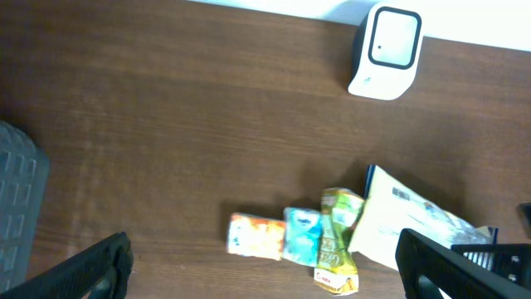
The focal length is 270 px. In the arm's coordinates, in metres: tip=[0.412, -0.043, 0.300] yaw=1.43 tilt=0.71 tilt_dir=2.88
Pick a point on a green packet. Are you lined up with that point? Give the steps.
Green packet: pixel (336, 278)
Where the gripper would land if lowered vertically: (245, 226)
Error right in the image ~ 0.118 m
Error up in the image ~ -0.064 m
Image right, in the arm's axes = (cos(yaw), sin(yaw)) = (cos(1.43), sin(1.43)) = (0.140, 0.990)
Image up, in the arm's axes = (-sin(yaw), cos(yaw)) = (-0.990, 0.140)
Move = error right * image right + error up * image up = 0.118 * (0.140, 0.990) + (-0.064) * (-0.990, 0.140) = (0.080, 0.108) m
New position = tip + move = (0.412, -0.043) + (0.080, 0.108) = (0.492, 0.065) m
Length of the move = sqrt(0.080**2 + 0.108**2) = 0.134 m
Lined up (within 0.02 m)? 0.134 >= 0.02, so no
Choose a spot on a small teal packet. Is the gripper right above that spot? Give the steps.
Small teal packet: pixel (303, 218)
Where the gripper would land if lowered vertically: (245, 226)
Error right in the image ~ 0.080 m
Error up in the image ~ 0.010 m
Image right, in the arm's axes = (cos(yaw), sin(yaw)) = (cos(1.43), sin(1.43)) = (0.140, 0.990)
Image up, in the arm's axes = (-sin(yaw), cos(yaw)) = (-0.990, 0.140)
Move = error right * image right + error up * image up = 0.080 * (0.140, 0.990) + 0.010 * (-0.990, 0.140) = (0.001, 0.081) m
New position = tip + move = (0.412, -0.043) + (0.001, 0.081) = (0.413, 0.038) m
Length of the move = sqrt(0.001**2 + 0.081**2) = 0.081 m
Lined up (within 0.02 m)? 0.081 >= 0.02, so no
